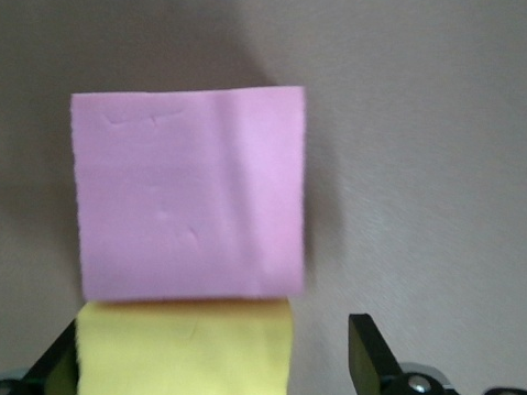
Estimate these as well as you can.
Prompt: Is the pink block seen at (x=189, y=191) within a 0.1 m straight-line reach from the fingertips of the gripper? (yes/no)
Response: yes

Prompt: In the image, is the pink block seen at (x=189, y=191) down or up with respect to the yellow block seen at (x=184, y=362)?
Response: up

